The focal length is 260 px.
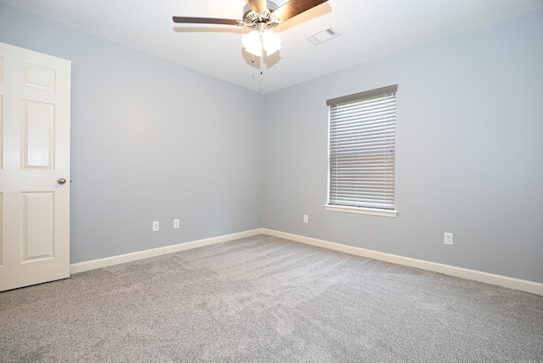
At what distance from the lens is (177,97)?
3424 mm

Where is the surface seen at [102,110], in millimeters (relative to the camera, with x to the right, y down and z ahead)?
(-1818, -760, 2807)

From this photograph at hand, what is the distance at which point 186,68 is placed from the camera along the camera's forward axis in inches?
138

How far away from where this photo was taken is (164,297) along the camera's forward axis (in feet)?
6.96

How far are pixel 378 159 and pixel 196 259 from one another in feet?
8.24

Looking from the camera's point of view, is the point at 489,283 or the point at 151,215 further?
the point at 151,215

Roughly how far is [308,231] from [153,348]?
272 cm

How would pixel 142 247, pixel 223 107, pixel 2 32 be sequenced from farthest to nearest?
1. pixel 223 107
2. pixel 142 247
3. pixel 2 32

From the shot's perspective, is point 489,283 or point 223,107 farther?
point 223,107

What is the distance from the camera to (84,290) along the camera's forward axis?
2.24 metres

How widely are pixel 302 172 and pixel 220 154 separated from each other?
49.9 inches

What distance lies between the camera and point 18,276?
7.34 ft

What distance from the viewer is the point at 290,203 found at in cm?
415

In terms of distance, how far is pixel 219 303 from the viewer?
6.71ft

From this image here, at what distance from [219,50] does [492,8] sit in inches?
103

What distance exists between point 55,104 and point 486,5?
3.88 meters

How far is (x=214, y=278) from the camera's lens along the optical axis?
8.30ft

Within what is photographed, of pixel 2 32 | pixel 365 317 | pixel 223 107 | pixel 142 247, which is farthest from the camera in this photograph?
pixel 223 107

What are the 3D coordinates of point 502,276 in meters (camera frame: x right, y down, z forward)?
(2.13, 0.87, 2.42)

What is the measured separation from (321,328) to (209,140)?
2881 mm

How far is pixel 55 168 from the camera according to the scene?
2416 millimetres

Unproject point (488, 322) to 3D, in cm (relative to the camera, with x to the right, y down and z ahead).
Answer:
(148, 97, 180)

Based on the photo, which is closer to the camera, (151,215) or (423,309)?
(423,309)
